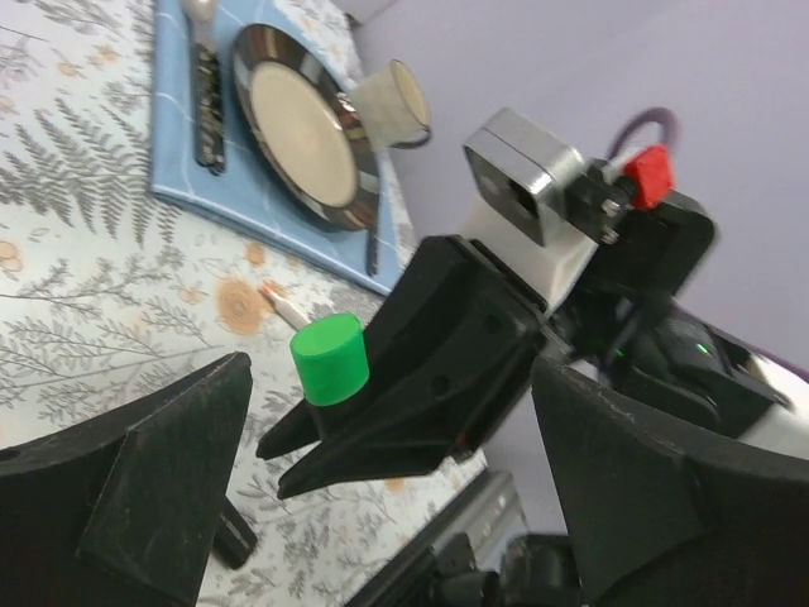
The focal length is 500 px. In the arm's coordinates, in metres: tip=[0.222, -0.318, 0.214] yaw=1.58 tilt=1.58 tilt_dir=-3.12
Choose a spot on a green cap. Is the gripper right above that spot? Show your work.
Green cap: at (330, 357)
Going straight down, the gripper lands at: (33, 491)
Offset right in the picture ≈ 0.000 m
Offset up in the picture ≈ 0.012 m
Picture right, in the arm's axes = (cos(yaw), sin(yaw)) = (cos(1.58), sin(1.58)) = (-0.009, 1.000)
Picture up, in the arm's axes = (-sin(yaw), cos(yaw)) = (-1.000, -0.009)
Move = offset right * picture right + offset up * picture up = 0.000 * (-0.009, 1.000) + 0.012 * (-1.000, -0.009) = (-0.012, 0.000) m
Goal = tip + move = (0.222, -0.318) + (-0.012, 0.000) = (0.210, -0.318) m
Length of the move = sqrt((-0.012)^2 + 0.000^2) = 0.012 m
Lined up (within 0.02 m)? 0.012 < 0.02, so yes
